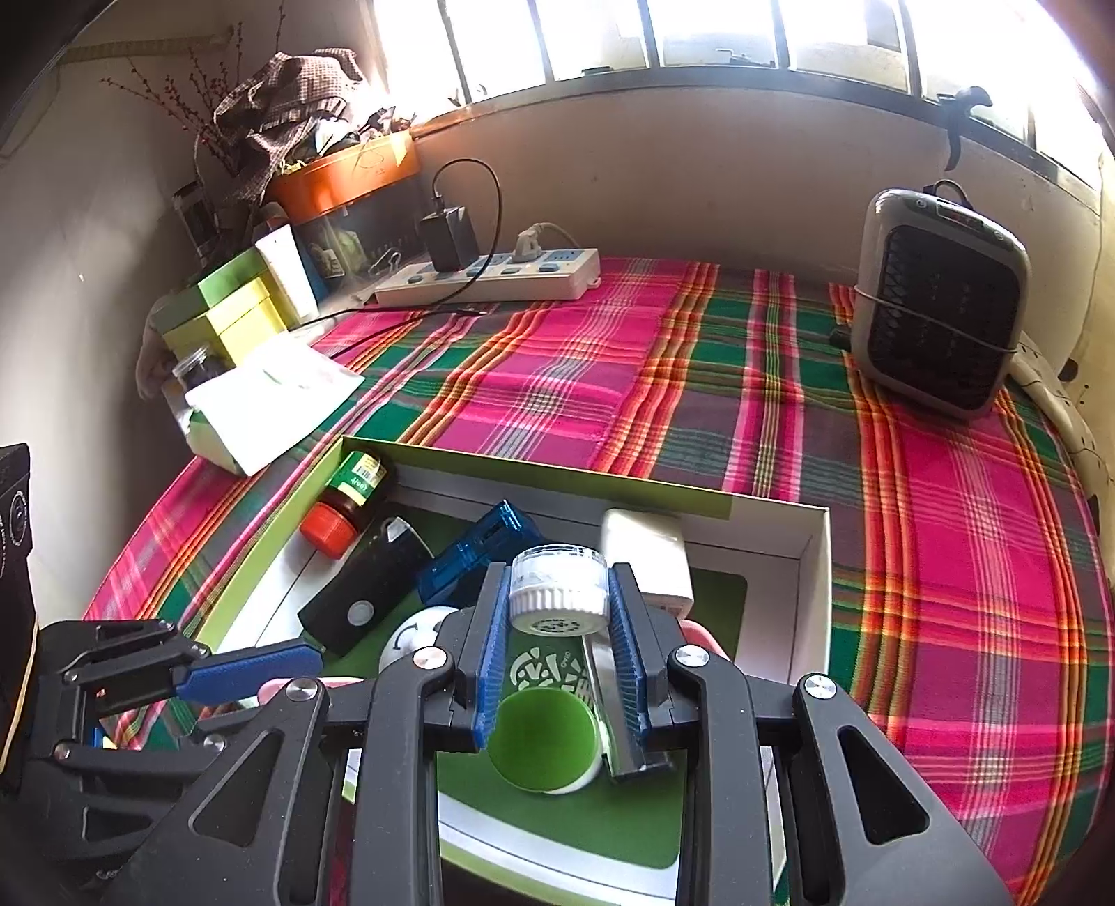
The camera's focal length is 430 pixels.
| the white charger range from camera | 146 millimetres |
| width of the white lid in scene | 26 millimetres |
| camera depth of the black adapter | 391 millimetres |
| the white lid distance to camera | 105 millimetres |
